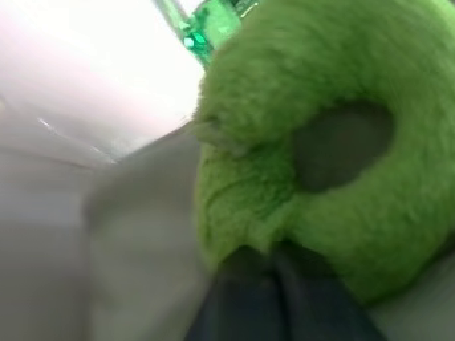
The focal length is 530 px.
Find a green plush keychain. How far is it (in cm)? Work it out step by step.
Pixel: (357, 35)
Edges: (233, 37), (444, 241)
Apparent span = √((444 - 233)² + (241 - 37)²) = 293 px
Real span ≈ 5.1 cm
Depth = focal length · real span / apparent span = 530 · 5.1 / 293 = 9.2 cm
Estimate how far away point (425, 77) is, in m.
0.08
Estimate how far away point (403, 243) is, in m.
0.09
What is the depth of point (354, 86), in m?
0.09
